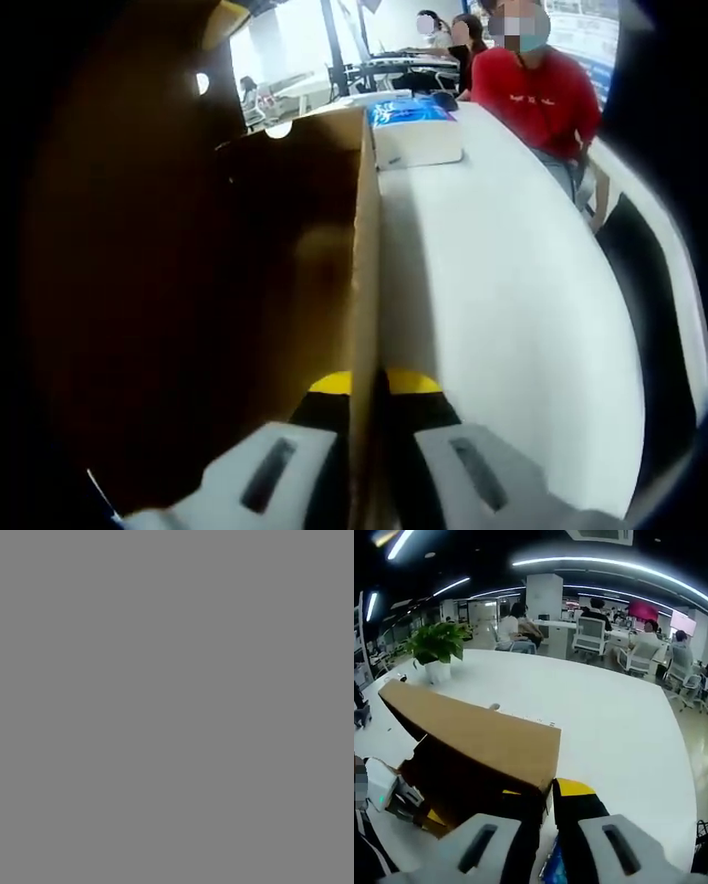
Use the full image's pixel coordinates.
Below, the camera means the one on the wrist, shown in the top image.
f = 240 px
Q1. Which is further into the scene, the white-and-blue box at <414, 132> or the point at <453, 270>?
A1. the white-and-blue box at <414, 132>

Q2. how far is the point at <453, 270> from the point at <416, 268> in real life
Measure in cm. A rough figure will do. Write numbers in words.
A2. three centimetres

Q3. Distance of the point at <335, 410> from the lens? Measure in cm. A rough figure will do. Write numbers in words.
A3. eight centimetres

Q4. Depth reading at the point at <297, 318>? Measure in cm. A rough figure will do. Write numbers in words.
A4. fifteen centimetres

